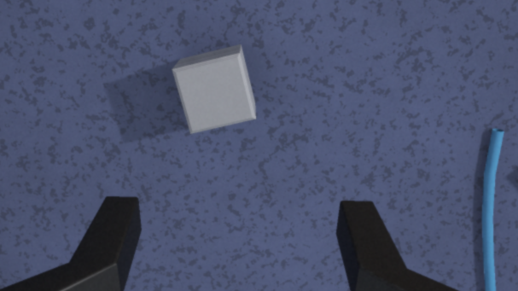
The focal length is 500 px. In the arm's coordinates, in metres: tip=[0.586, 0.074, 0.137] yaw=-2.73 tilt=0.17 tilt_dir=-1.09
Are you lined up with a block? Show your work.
Block: pixel (215, 89)
Spot straight below the gripper: (243, 119)
Gap right in the image ~ -0.012 m
Gap up in the image ~ 0.014 m
Image right, in the arm's axes = (cos(yaw), sin(yaw)) = (cos(-2.73), sin(-2.73)) = (-0.916, -0.400)
Image up, in the arm's axes = (-sin(yaw), cos(yaw)) = (0.400, -0.916)
Move = gap right * image right + gap up * image up = -0.012 * (-0.916, -0.400) + 0.014 * (0.400, -0.916) = (0.017, -0.008) m
New position = tip + move = (0.586, 0.074) + (0.017, -0.008) = (0.603, 0.066) m
Distance to move = sqrt(0.017**2 + (-0.008)**2) = 0.019 m
Lined up (within 0.02 m)? 0.019 < 0.02, so yes
